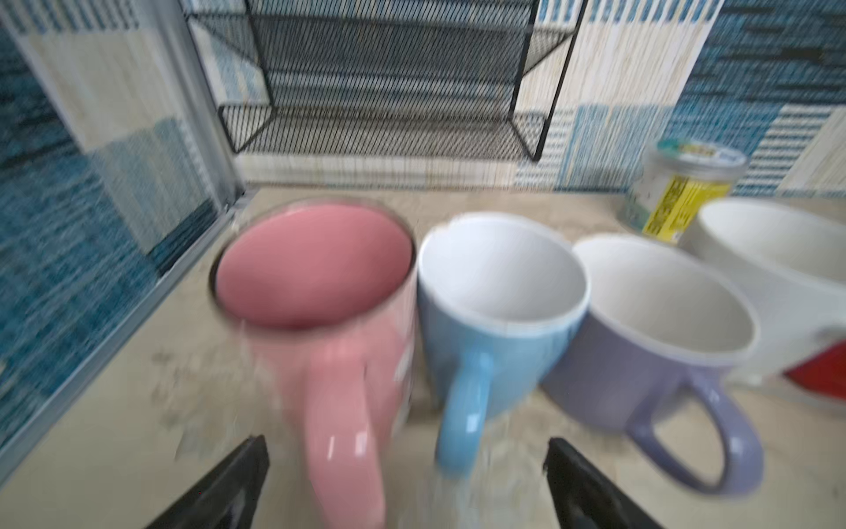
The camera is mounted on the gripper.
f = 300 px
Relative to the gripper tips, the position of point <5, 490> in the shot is lower.
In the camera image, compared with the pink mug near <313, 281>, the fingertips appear lower.
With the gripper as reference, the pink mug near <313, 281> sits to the left.
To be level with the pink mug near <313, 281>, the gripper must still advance 8.5 centimeters.
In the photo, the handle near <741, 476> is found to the right of the gripper.
